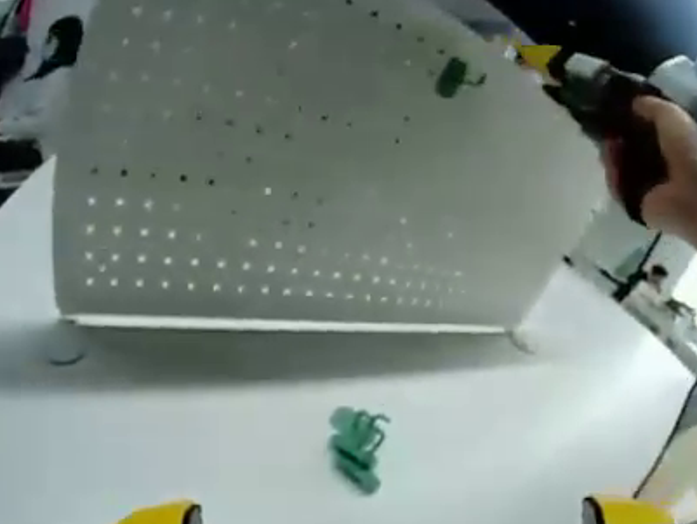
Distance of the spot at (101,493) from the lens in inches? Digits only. 6.8
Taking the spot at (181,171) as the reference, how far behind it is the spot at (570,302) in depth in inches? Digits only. 31.8
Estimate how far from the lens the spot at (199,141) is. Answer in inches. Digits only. 10.7
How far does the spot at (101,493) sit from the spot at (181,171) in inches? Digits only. 9.8
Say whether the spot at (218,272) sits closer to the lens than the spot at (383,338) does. Yep
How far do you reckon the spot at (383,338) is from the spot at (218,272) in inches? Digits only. 9.1
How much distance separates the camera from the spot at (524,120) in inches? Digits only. 15.4
